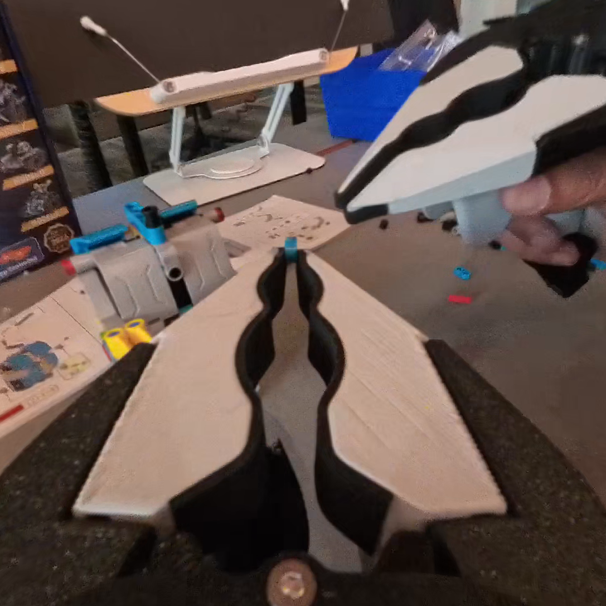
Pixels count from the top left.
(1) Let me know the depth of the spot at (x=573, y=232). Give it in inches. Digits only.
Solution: 9.3
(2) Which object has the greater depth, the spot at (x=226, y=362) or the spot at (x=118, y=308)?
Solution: spot at (x=118, y=308)
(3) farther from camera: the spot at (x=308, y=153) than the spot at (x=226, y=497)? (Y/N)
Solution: Y
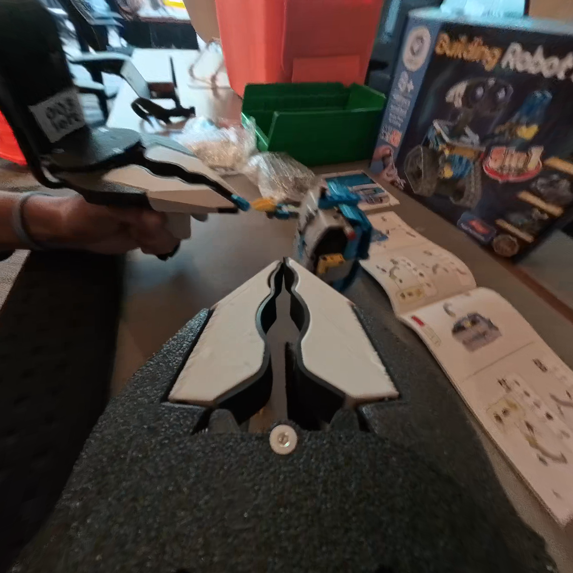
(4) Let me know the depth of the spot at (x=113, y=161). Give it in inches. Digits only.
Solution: 7.7
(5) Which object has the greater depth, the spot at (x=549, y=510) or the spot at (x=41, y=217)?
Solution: spot at (x=41, y=217)
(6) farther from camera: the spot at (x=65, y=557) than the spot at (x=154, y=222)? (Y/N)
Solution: N
